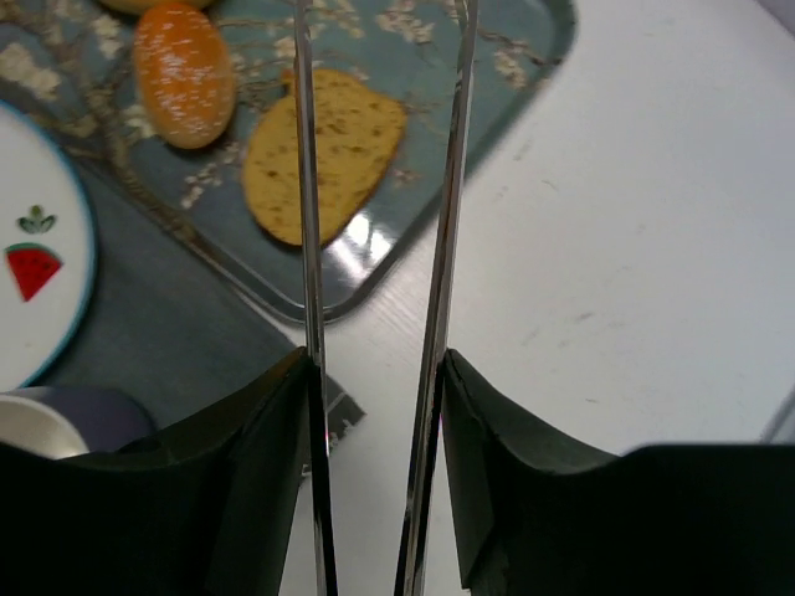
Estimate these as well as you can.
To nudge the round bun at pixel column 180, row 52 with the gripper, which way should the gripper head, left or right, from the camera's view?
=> left
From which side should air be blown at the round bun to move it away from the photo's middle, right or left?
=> right
